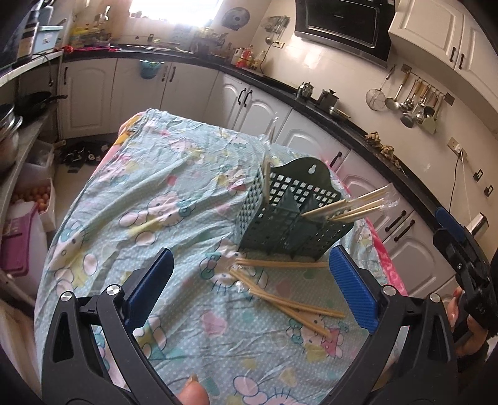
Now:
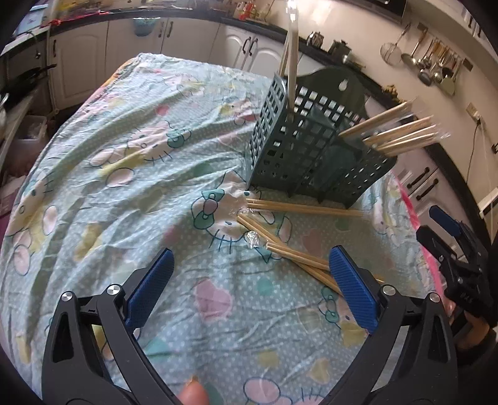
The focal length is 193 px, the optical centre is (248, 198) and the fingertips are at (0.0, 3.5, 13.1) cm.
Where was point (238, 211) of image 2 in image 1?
[230, 267]
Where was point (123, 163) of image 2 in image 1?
[146, 227]
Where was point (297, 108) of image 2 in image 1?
[272, 196]
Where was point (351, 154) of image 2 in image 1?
[314, 226]
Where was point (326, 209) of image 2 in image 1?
[296, 264]
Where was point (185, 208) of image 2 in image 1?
[195, 265]
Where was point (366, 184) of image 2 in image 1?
[330, 243]
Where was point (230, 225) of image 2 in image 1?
[225, 277]
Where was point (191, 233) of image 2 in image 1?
[199, 281]
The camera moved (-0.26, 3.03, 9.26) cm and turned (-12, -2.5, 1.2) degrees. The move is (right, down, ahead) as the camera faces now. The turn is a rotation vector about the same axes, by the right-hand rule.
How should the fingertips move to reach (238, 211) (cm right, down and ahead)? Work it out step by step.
In image 1: (230, 267)
Lens distortion: too large to triangulate
Depth by eye ≈ 19.9 cm
Right of the camera = (x - centre x) * depth / focal length = (238 - 248) * 19.9 / 193 = -1.0 cm
Down from the camera = (y - centre y) * depth / focal length = (211 - 198) * 19.9 / 193 = 1.3 cm
Offset = (right, down, depth) - fingertips = (-1.0, 1.3, 19.9) - (0.0, 3.5, 13.1) = (-1.0, -2.2, 6.8) cm
If I closed now, would that point be between the fingertips? no
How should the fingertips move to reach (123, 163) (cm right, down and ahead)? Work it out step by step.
In image 1: (146, 227)
Lens distortion: too large to triangulate
Depth by eye ≈ 18.1 cm
Right of the camera ≈ -14.2 cm
Down from the camera ≈ -4.0 cm
Offset = (right, down, depth) - fingertips = (-14.2, -4.0, 18.1) - (0.0, 3.5, 13.1) = (-14.2, -7.5, 5.0) cm
If I closed now, would that point be between the fingertips? no
